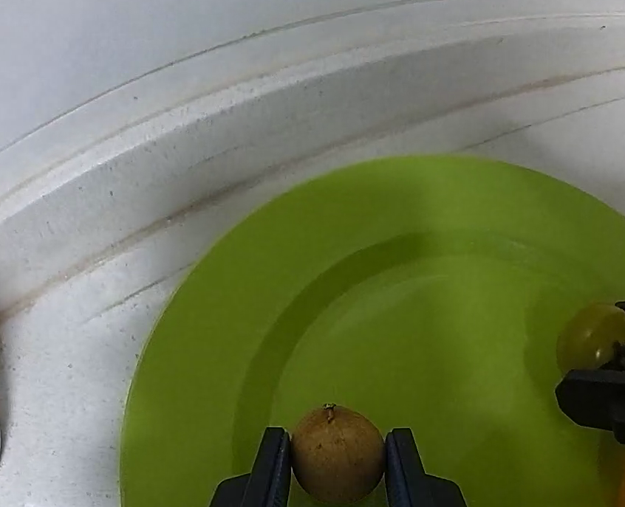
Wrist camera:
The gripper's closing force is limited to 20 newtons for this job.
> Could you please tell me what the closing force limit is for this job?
20 newtons
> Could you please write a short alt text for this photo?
A black gripper holds a small brown round fruit over a green plate on a worn white surface.
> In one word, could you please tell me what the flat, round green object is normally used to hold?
Food
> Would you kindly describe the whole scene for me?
A green plate rests on a scuffed white surface with a curved rim behind it. Near the bottom, two black gripper fingers hold a small brown round fruit. At the right edge, a greenish round item is partly visible beside another black part.
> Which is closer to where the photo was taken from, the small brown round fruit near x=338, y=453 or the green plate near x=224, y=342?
the small brown round fruit
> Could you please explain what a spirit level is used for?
A spirit level is used to check whether a surface is perfectly horizontal or vertical.
